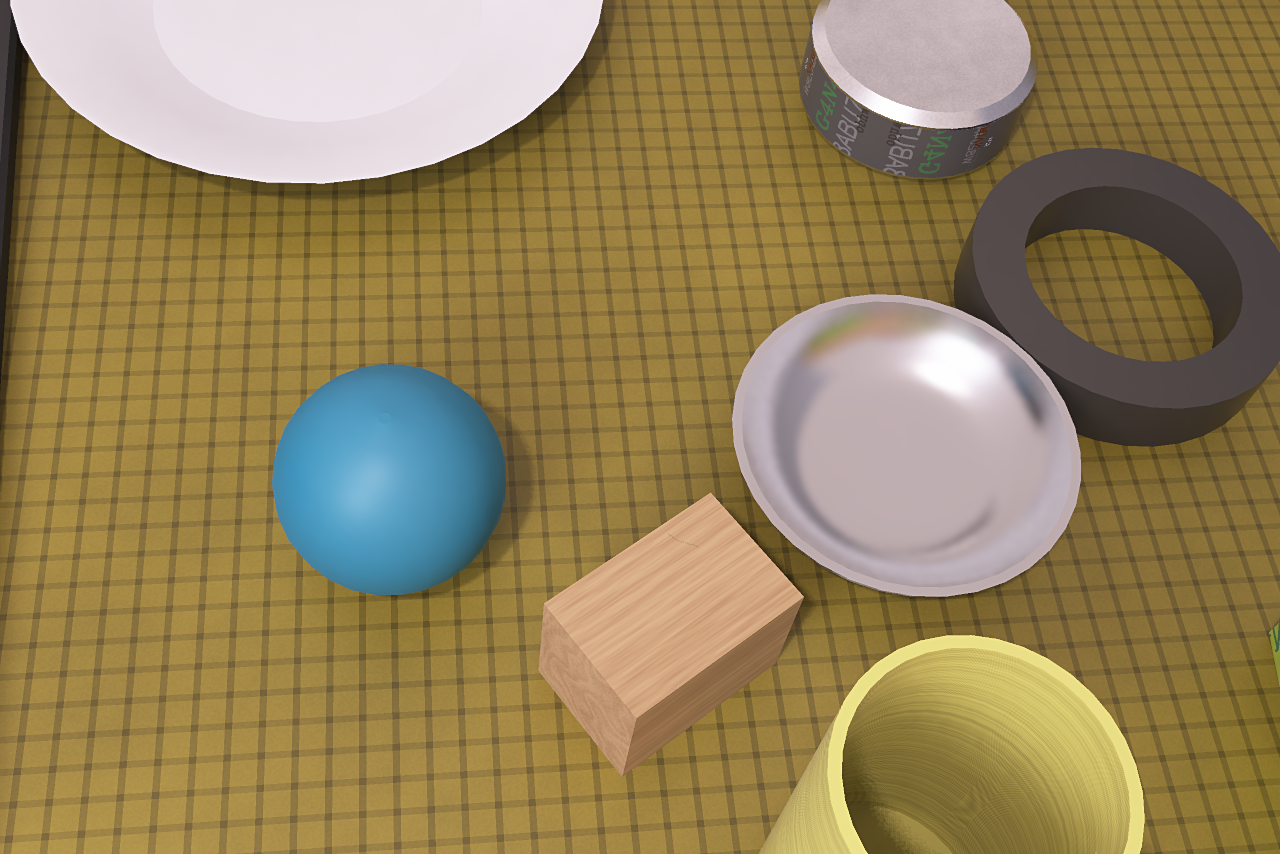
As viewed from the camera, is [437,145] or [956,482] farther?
[437,145]

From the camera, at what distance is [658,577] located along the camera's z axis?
0.402 meters

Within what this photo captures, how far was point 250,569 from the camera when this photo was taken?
44.3 centimetres

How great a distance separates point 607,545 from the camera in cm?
45.8

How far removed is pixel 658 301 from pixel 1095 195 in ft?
0.536

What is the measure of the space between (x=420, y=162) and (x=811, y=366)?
150mm

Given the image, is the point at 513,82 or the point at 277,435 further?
the point at 513,82

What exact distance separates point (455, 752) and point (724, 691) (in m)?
0.079

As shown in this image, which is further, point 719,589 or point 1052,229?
point 1052,229

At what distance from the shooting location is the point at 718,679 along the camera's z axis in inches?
16.09

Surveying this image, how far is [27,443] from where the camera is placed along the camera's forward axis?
0.459 m

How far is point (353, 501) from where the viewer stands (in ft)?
1.289

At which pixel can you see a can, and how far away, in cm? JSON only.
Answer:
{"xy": [917, 82], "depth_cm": 52.9}

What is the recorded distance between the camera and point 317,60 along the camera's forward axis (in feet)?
1.805

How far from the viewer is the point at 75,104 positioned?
0.503 meters

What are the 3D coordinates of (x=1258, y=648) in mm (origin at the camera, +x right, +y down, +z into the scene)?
(193, 69, 460)

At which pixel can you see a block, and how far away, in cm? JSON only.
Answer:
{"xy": [666, 632], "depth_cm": 39.4}

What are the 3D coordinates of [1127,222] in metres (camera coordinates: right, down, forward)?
(0.179, -0.075, 0.540)

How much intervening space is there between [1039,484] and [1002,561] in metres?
0.034
